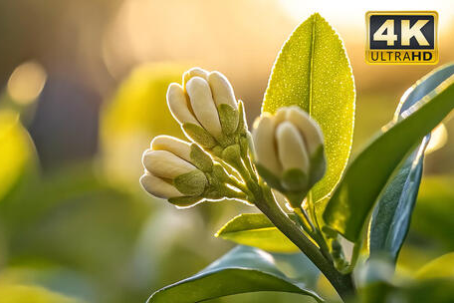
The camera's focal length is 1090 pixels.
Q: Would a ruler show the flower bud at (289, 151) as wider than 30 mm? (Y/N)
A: N
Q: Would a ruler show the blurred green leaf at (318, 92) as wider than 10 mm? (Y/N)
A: Y
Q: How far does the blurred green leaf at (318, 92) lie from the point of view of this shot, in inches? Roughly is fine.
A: Approximately 10 in
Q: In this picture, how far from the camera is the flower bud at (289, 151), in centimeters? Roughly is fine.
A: Approximately 23 cm
